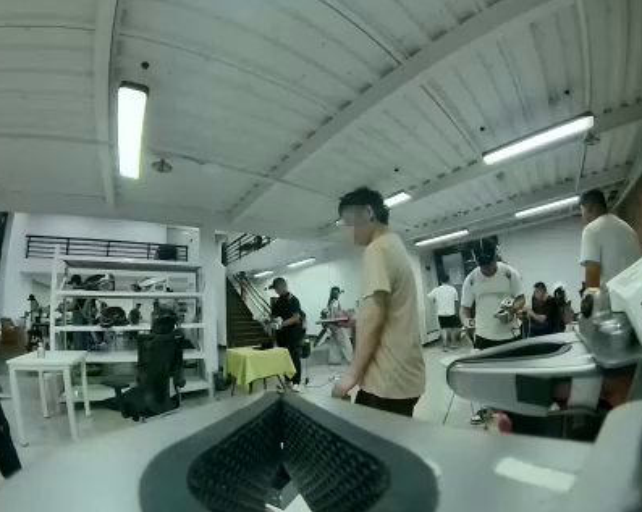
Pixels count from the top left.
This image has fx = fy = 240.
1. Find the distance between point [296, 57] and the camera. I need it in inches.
61 inches
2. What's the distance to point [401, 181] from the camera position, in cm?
362 centimeters
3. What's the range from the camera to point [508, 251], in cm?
545 centimeters
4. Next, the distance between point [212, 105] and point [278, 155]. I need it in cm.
100 centimeters
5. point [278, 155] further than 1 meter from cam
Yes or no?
yes
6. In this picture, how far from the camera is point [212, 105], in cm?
184 centimeters
